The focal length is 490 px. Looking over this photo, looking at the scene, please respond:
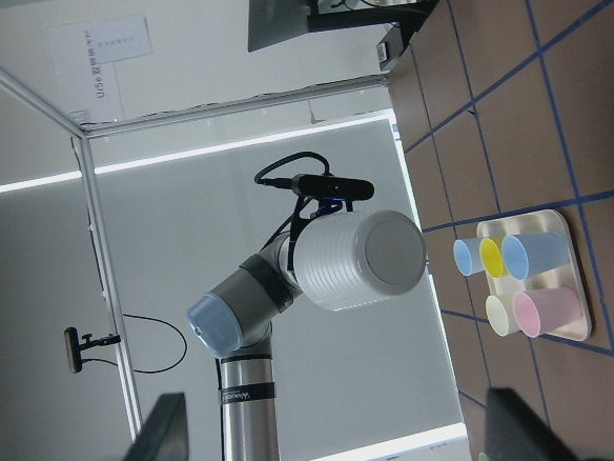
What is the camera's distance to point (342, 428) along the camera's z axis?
2.337 meters

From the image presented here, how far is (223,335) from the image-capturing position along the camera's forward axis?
1.936 ft

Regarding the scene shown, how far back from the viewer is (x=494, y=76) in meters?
0.915

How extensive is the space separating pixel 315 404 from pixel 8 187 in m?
1.854

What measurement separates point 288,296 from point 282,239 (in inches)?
2.94

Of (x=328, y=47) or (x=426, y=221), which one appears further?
(x=328, y=47)

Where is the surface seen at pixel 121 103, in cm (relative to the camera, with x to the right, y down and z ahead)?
(-97.8, -66.8, 255.2)

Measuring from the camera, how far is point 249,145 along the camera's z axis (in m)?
2.498

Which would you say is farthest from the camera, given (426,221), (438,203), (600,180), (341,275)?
(426,221)

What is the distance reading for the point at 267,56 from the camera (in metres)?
2.631

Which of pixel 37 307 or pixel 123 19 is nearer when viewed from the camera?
pixel 37 307

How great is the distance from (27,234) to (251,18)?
1809mm

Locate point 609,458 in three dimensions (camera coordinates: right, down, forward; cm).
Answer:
(50.2, 37.8, 81.9)

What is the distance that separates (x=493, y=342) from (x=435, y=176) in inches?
17.11

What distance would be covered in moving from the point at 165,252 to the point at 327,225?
2.090 m

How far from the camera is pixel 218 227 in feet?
8.068

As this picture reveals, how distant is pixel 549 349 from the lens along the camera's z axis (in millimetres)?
933

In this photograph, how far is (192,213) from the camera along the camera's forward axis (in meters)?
2.454

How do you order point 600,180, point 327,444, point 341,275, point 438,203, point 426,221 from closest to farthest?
point 341,275 → point 600,180 → point 438,203 → point 426,221 → point 327,444

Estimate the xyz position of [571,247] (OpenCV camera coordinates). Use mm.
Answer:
(426, 28, 795)

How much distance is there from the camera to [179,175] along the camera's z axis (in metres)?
2.461

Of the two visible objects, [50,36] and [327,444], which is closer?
[327,444]

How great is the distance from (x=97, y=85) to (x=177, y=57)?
0.445 metres
